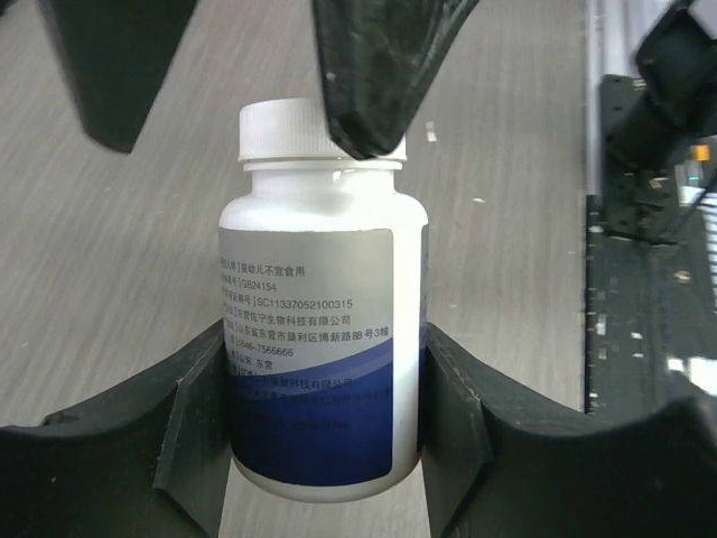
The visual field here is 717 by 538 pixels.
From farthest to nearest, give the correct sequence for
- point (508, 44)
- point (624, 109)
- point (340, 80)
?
point (508, 44), point (624, 109), point (340, 80)

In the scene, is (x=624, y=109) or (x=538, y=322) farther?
(x=624, y=109)

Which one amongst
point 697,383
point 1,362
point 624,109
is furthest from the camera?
point 624,109

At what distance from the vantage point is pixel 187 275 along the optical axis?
406 millimetres

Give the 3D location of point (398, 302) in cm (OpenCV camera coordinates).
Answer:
(0.8, 0.7, 10.4)

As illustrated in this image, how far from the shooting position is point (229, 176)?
0.454m

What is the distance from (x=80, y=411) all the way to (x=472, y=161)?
452 mm

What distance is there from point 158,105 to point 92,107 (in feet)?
1.342

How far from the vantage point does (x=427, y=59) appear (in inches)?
2.97

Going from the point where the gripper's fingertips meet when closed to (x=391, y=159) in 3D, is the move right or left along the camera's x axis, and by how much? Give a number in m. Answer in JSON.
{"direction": "right", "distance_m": 0.018}

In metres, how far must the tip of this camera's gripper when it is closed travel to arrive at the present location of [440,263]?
0.291

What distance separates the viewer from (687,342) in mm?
405

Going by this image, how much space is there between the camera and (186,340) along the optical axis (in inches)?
15.00

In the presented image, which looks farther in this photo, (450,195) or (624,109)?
(624,109)

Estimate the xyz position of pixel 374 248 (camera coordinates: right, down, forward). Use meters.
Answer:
(0.003, -0.004, 0.098)

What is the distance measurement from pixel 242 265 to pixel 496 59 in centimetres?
53.4

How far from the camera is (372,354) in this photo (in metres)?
0.102

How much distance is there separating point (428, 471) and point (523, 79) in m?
0.516

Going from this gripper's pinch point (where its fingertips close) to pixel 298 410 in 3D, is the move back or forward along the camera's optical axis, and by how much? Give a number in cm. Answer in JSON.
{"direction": "back", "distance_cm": 4.7}

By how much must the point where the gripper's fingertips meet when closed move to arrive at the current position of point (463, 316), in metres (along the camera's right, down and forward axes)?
(0.097, 0.021, 0.257)

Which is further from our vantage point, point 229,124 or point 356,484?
point 229,124

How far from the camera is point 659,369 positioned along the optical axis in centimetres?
39.4

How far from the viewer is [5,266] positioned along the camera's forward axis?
0.399 metres

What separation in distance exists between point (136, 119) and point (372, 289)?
0.088 meters

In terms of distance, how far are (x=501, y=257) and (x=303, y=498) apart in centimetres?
36.0

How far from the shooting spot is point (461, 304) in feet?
1.348

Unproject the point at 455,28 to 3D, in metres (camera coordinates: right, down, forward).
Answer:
(0.016, -0.040, 0.081)
